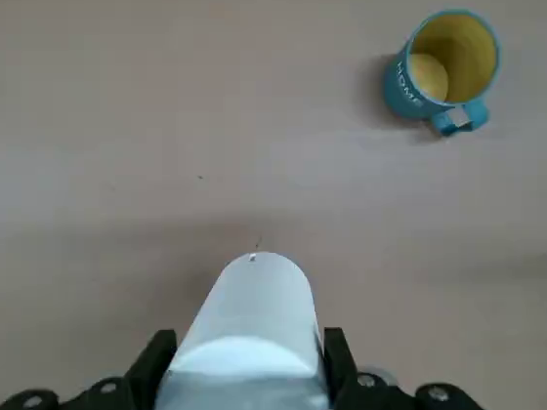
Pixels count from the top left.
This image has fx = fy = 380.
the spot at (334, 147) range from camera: 16 inches
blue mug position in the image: (442, 69)
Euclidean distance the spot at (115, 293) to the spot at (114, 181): 5 inches
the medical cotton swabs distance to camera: Medical cotton swabs not found
